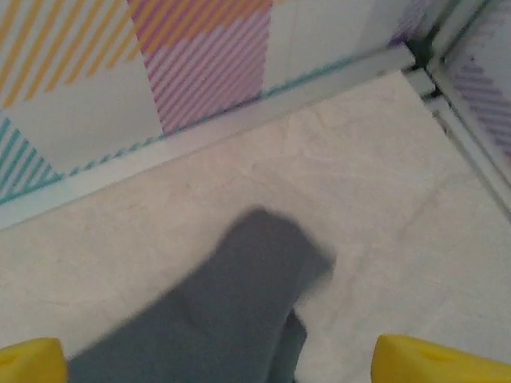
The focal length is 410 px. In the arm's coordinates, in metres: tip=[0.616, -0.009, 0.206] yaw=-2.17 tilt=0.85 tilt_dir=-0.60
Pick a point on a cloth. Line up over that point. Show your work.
Cloth: at (193, 375)
Going straight down, the gripper lands at: (217, 368)
Offset right in the image ≈ -0.014 m
Offset up in the image ≈ -0.004 m
Image right, in the arm's axes = (cos(yaw), sin(yaw)) = (cos(-2.17), sin(-2.17)) = (-0.564, -0.826)
Image up, in the arm's axes = (-sin(yaw), cos(yaw)) = (0.826, -0.564)
Move = offset right * image right + offset up * image up = -0.014 * (-0.564, -0.826) + (-0.004) * (0.826, -0.564) = (0.005, 0.014) m
New position = tip + move = (0.616, -0.009) + (0.005, 0.014) = (0.621, 0.005) m
Distance to move = sqrt(0.005^2 + 0.014^2) = 0.015 m
Lined up before moving (within 0.02 m)? 0.015 < 0.02, so yes
